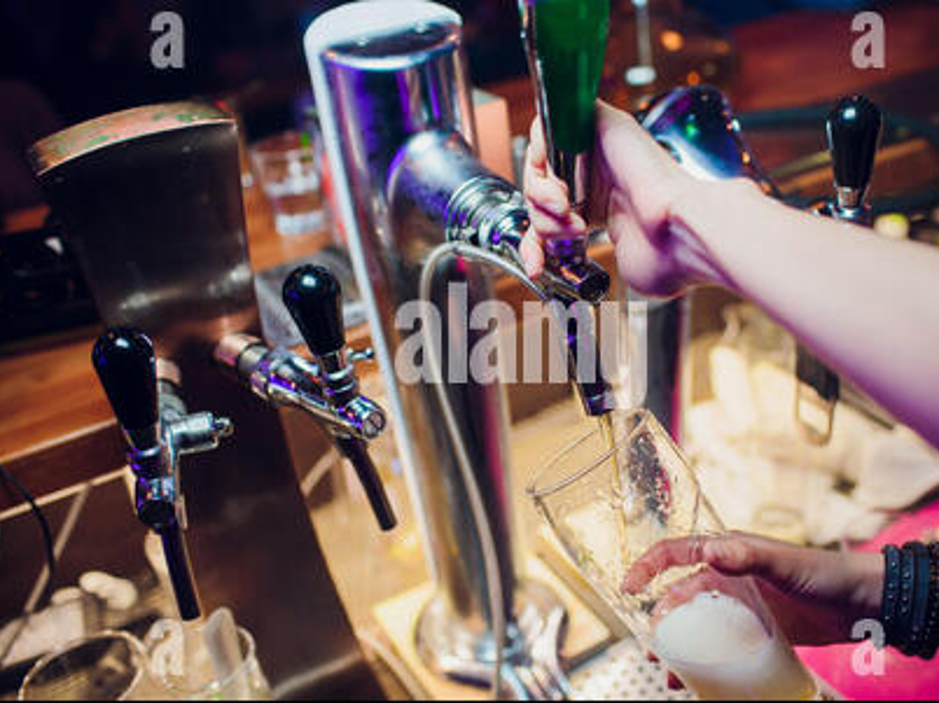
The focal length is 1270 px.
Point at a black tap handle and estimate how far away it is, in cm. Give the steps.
Location: (127, 377)
Edges: (115, 328), (143, 428)
Span in pixels = √((143 - 115)² + (428 - 328)²) = 104 px
Actual span ≈ 5.6 cm
Distance from the camera = focal length · actual span / span in pixels = 1270 · 5.6 / 104 = 68.4 cm
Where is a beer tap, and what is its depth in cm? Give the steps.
Location: (849, 209)
Edges: (811, 442), (860, 96)
Span in pixels = √((860 - 811)² + (442 - 96)²) = 349 px
Actual span ≈ 21.1 cm
Distance from the camera = focal length · actual span / span in pixels = 1270 · 21.1 / 349 = 76.8 cm
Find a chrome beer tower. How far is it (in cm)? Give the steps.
Location: (185, 307)
Edges: (110, 115), (302, 694)
Span in pixels = √((302 - 110)² + (694 - 115)²) = 610 px
Actual span ≈ 39.1 cm
Distance from the camera = focal length · actual span / span in pixels = 1270 · 39.1 / 610 = 81.4 cm
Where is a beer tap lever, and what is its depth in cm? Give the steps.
Location: (316, 377)
Edges: (283, 283), (393, 526)
Span in pixels = √((393 - 283)² + (526 - 283)²) = 267 px
Actual span ≈ 15.8 cm
Distance from the camera = focal length · actual span / span in pixels = 1270 · 15.8 / 267 = 75.2 cm
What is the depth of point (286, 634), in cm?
98.9
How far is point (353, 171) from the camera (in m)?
0.801
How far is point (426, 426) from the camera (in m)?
0.909
